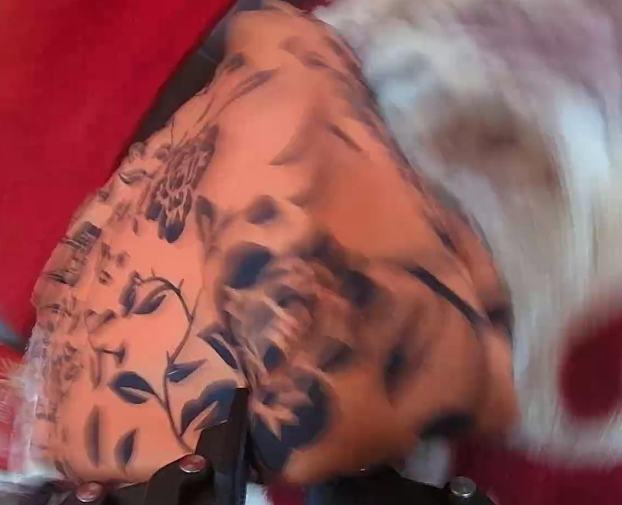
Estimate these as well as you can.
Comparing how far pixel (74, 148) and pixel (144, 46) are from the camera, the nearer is pixel (144, 46).
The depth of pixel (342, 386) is 7.6 cm.
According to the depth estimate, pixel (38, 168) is 43.9 cm from the camera.
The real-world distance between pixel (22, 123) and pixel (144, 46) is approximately 28.5 cm.
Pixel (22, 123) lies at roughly 40.0 cm from the camera.
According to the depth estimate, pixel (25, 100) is 37.8 cm from the camera.
